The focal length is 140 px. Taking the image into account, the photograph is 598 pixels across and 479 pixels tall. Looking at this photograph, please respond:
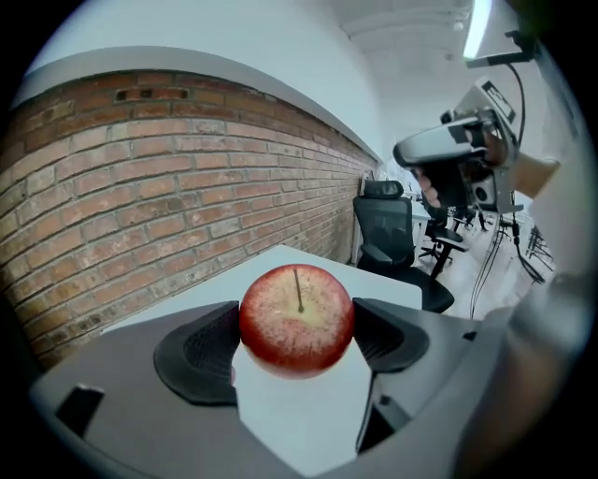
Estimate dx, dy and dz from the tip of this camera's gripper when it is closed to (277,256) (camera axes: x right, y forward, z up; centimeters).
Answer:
(-9.0, 46.4, -3.5)

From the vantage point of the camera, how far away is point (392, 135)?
2.089 metres

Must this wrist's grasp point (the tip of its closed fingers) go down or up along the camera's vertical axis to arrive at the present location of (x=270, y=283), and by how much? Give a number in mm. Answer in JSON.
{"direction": "up", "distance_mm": 27}

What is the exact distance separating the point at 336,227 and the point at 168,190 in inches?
44.99

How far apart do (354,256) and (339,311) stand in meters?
1.798

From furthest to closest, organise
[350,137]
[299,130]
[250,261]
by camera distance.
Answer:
1. [350,137]
2. [299,130]
3. [250,261]

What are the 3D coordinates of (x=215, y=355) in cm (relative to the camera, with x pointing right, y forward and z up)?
(-4.0, 5.1, -5.9)

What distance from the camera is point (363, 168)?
1.662 meters

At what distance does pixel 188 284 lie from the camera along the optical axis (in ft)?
1.241

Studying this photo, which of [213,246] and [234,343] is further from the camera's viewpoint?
[213,246]

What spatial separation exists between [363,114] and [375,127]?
2.040 feet

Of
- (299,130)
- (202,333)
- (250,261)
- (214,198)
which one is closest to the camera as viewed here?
(202,333)

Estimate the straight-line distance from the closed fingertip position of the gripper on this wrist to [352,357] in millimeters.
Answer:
224

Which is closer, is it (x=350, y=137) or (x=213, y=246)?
(x=213, y=246)

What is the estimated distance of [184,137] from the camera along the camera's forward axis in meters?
0.292

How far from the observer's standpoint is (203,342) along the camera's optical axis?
0.045 m

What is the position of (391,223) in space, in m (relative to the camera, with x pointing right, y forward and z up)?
(0.707, 0.937, 0.094)

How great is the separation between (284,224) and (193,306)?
19.83 inches

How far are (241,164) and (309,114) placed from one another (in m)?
0.571

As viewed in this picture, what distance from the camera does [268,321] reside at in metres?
0.063

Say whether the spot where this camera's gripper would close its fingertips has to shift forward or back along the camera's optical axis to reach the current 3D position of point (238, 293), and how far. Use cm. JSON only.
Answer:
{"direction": "forward", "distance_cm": 27.0}

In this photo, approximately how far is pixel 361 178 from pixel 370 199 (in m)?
0.796

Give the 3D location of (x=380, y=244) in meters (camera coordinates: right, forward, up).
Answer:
(0.609, 0.929, -0.065)

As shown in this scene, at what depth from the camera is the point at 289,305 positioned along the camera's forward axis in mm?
66

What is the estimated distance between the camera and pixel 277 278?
3.02 inches

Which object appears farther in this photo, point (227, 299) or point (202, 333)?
point (227, 299)

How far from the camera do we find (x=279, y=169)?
1.975 ft
